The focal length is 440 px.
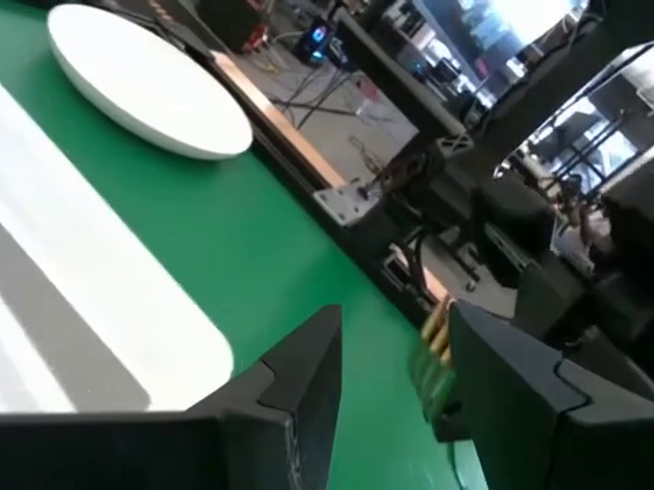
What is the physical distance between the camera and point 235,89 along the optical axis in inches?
22.80

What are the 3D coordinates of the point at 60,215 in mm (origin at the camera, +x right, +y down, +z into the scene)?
(-141, -15, 242)

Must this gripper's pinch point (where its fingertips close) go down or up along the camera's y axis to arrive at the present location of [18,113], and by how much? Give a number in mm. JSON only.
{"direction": "up", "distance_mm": 90}

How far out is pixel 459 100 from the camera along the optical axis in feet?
3.891

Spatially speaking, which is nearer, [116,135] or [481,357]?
[481,357]

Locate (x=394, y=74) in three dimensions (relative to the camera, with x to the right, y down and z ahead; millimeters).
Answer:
(154, -386, 992)

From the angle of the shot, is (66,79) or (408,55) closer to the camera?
(66,79)

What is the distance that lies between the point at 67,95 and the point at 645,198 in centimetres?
40.2

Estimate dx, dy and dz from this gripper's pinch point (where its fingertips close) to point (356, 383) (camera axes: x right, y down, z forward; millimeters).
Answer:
(8, 94, 253)

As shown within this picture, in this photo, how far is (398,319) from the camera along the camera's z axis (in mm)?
488

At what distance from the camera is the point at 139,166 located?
1.203 ft

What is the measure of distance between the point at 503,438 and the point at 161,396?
0.661ft

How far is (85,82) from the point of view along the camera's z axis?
351 millimetres

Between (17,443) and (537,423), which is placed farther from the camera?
(537,423)

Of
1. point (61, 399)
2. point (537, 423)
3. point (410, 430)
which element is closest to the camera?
point (537, 423)

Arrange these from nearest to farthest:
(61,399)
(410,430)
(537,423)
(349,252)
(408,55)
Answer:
(537,423), (61,399), (410,430), (349,252), (408,55)

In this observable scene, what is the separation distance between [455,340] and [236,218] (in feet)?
1.101

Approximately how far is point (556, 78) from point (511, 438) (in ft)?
1.362

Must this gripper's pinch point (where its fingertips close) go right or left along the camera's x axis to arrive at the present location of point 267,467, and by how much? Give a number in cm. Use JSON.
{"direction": "left", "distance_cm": 2.3}

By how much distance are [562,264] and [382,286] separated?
0.307 m

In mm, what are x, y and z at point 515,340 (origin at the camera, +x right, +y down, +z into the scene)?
(36, 18, 81)

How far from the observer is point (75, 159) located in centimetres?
32.6

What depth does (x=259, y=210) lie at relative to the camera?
1.461ft

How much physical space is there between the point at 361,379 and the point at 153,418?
1.152ft

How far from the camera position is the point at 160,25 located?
1.829ft

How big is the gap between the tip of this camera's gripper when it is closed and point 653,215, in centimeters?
10.4

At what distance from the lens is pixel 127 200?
1.092ft
